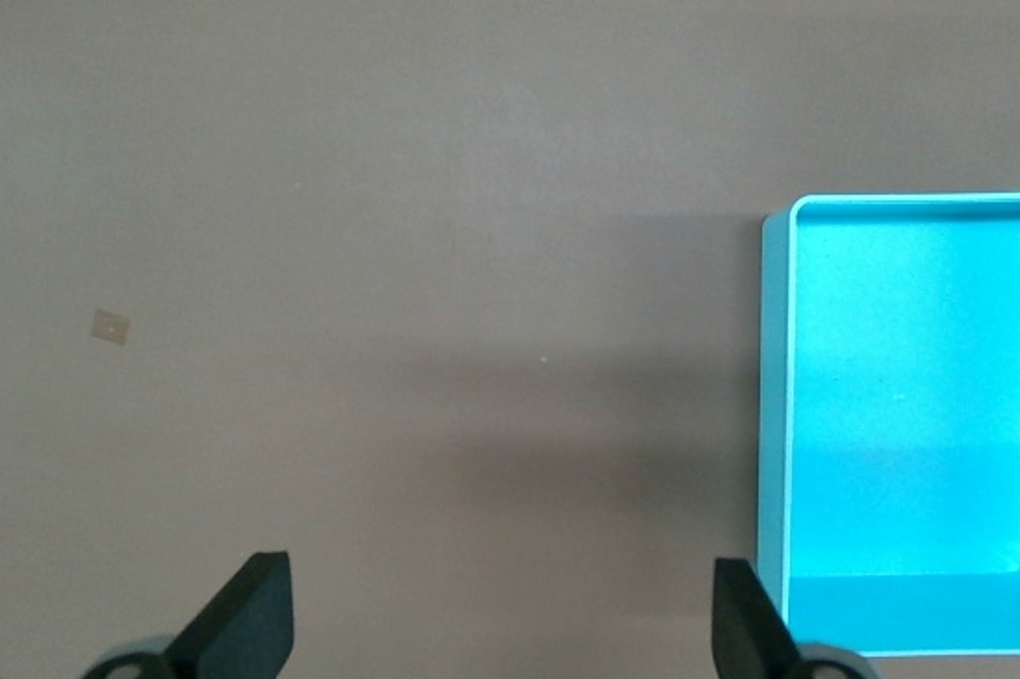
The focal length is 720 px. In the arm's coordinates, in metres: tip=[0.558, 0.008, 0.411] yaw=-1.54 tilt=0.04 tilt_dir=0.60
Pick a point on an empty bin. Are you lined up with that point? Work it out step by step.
Empty bin: pixel (774, 405)
Spot straight below the gripper: (551, 347)
Offset right in the image ~ 0.166 m
Offset up in the image ~ -0.038 m
Image right, in the arm's axes = (cos(yaw), sin(yaw)) = (cos(-1.54), sin(-1.54)) = (0.031, -1.000)
Image up, in the arm's axes = (-sin(yaw), cos(yaw)) = (1.000, 0.031)
Move = offset right * image right + offset up * image up = 0.166 * (0.031, -1.000) + (-0.038) * (1.000, 0.031) = (-0.033, -0.167) m
New position = tip + move = (0.558, 0.008) + (-0.033, -0.167) = (0.525, -0.159) m
Length of the move = sqrt((-0.033)**2 + (-0.167)**2) = 0.170 m
Lined up (within 0.02 m)? 0.170 >= 0.02, so no
